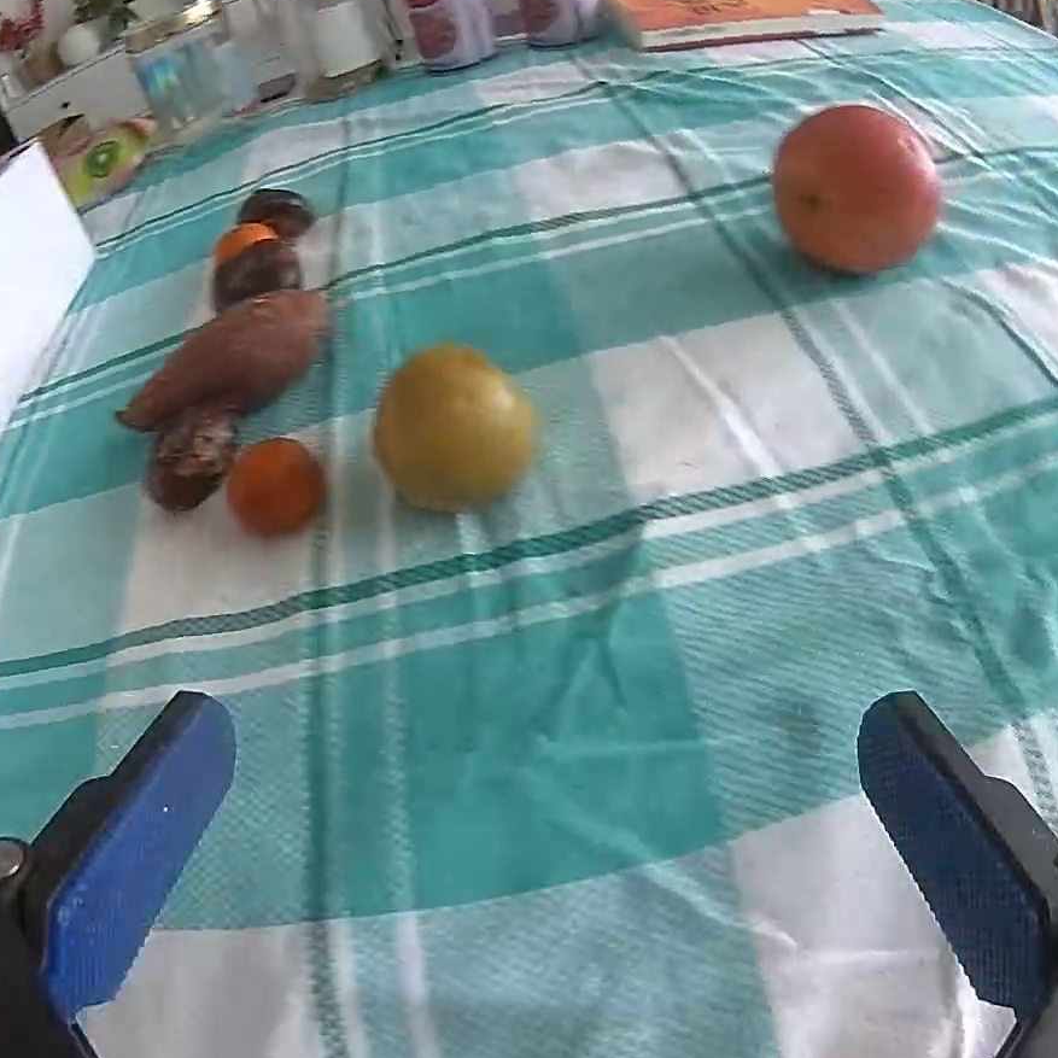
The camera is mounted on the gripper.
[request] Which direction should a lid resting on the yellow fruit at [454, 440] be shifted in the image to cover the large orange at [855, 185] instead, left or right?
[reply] Right.
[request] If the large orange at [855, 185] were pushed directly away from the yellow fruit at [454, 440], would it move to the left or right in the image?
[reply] Right.
